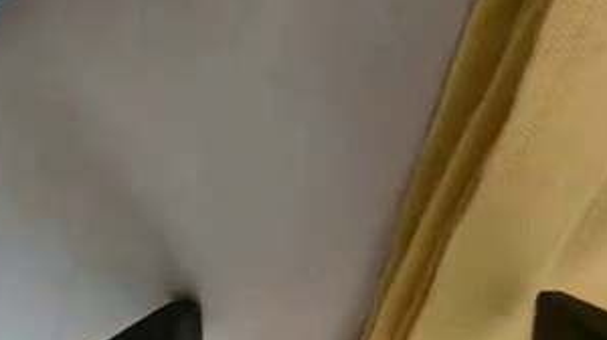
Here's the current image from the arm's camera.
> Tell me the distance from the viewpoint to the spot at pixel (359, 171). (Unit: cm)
9.1
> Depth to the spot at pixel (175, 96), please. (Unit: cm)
7.6
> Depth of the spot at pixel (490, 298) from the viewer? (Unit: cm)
11.0
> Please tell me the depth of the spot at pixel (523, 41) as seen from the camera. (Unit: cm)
8.3
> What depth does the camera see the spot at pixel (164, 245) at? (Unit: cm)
8.8
